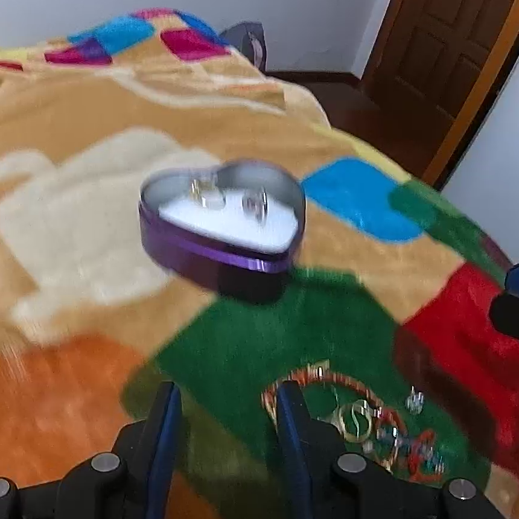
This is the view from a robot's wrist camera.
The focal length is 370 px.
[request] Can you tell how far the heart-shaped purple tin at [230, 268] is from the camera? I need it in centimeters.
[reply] 18.9 cm
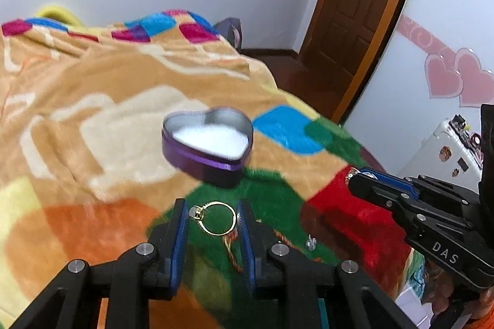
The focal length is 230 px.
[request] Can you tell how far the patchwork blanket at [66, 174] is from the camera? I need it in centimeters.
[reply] 19.5 cm
